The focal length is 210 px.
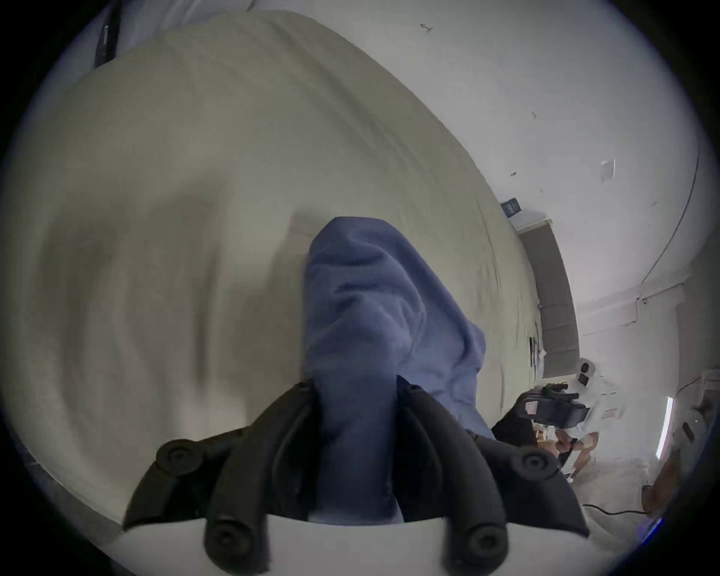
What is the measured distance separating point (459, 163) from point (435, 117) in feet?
1.226

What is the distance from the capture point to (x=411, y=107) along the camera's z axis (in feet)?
1.488

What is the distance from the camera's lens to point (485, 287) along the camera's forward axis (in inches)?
15.29

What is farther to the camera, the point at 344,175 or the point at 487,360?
the point at 487,360

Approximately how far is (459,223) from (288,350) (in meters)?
0.376

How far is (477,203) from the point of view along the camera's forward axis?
551mm

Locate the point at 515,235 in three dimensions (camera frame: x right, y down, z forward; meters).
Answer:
(1.076, -0.369, 1.193)

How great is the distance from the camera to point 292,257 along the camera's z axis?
136 mm

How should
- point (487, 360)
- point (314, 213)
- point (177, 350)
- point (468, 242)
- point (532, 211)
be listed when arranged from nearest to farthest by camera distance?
point (177, 350)
point (314, 213)
point (487, 360)
point (468, 242)
point (532, 211)

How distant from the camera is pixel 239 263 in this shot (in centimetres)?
11.2

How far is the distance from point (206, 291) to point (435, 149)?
54.4cm

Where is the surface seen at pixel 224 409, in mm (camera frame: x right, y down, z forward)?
(-74, 66, 88)

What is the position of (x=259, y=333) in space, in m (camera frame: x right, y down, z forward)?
(-0.058, 0.026, 0.112)

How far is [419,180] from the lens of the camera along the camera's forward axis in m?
0.296

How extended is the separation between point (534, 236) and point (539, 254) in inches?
6.56

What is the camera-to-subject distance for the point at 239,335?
104 millimetres

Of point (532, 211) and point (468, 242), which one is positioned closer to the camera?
point (468, 242)

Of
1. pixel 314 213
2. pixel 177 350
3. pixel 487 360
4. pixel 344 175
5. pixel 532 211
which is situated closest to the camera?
pixel 177 350

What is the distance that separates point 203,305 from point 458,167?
708mm

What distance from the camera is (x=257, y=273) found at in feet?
0.390

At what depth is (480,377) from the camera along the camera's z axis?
295 mm

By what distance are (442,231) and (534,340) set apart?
1.137 metres

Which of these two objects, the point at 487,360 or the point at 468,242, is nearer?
the point at 487,360
